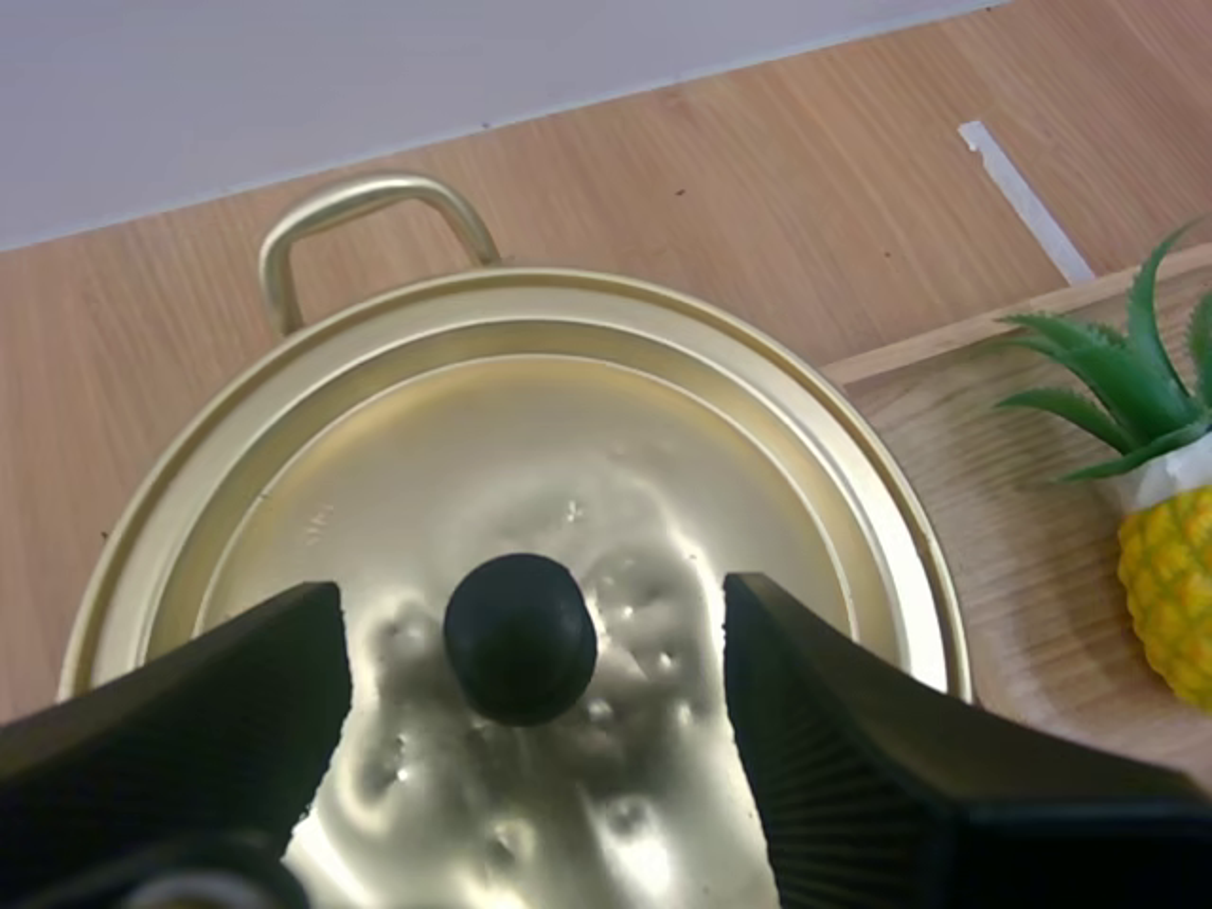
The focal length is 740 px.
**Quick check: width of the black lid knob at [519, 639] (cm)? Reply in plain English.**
The width of the black lid knob at [519, 639] is 2.4 cm.

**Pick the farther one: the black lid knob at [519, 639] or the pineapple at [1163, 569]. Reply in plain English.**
Depth comparison of the black lid knob at [519, 639] and the pineapple at [1163, 569]: the farther is the pineapple.

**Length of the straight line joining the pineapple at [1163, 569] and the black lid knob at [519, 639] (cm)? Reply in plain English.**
The distance of the pineapple at [1163, 569] from the black lid knob at [519, 639] is about 16.9 cm.

